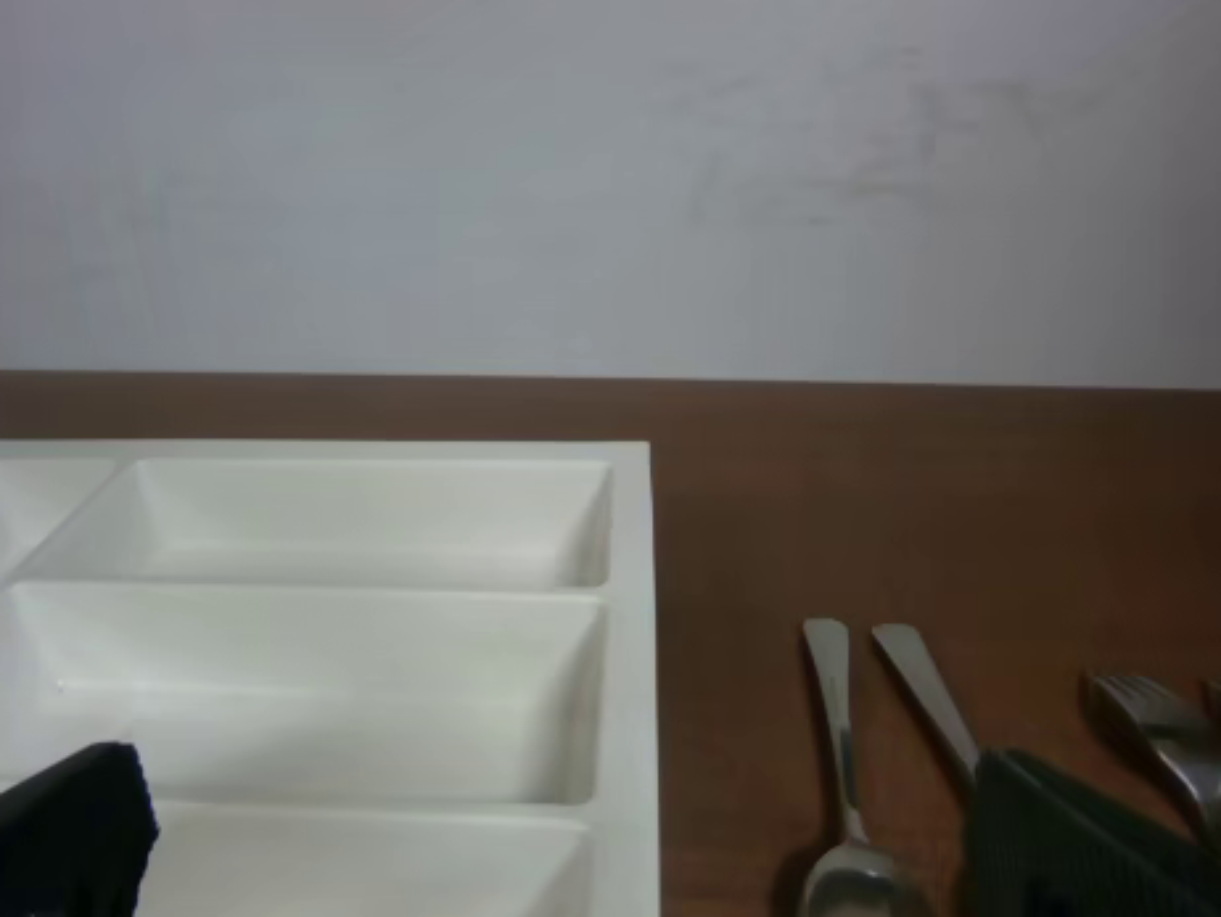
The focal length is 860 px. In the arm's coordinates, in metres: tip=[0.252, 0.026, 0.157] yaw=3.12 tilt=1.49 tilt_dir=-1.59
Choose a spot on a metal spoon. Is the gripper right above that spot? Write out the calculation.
Metal spoon: pixel (862, 913)
Where the gripper would land: below the image
Offset right in the image: about 0.090 m
Offset up in the image: about 0.096 m
Image right, in the arm's axes = (cos(yaw), sin(yaw)) = (cos(3.12), sin(3.12)) = (-1.000, 0.022)
Image up, in the arm's axes = (-sin(yaw), cos(yaw)) = (-0.022, -1.000)
Move = offset right * image right + offset up * image up = 0.090 * (-1.000, 0.022) + 0.096 * (-0.022, -1.000) = (-0.092, -0.094) m
Target = tip + move = (0.252, 0.026) + (-0.092, -0.094) = (0.160, -0.068) m
Length of the move = sqrt((-0.092)^2 + (-0.094)^2) = 0.132 m
Lined up (within 0.02 m)? 0.132 >= 0.02, so no
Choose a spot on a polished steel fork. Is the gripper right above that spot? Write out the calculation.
Polished steel fork: pixel (1150, 725)
Where the gripper would land: below the image
Offset right in the image: about 0.213 m
Offset up in the image: about 0.160 m
Image right, in the arm's axes = (cos(yaw), sin(yaw)) = (cos(3.12), sin(3.12)) = (-1.000, 0.022)
Image up, in the arm's axes = (-sin(yaw), cos(yaw)) = (-0.022, -1.000)
Move = offset right * image right + offset up * image up = 0.213 * (-1.000, 0.022) + 0.160 * (-0.022, -1.000) = (-0.217, -0.155) m
Target = tip + move = (0.252, 0.026) + (-0.217, -0.155) = (0.035, -0.129) m
Length of the move = sqrt((-0.217)^2 + (-0.155)^2) = 0.267 m
Lined up (within 0.02 m)? 0.267 >= 0.02, so no
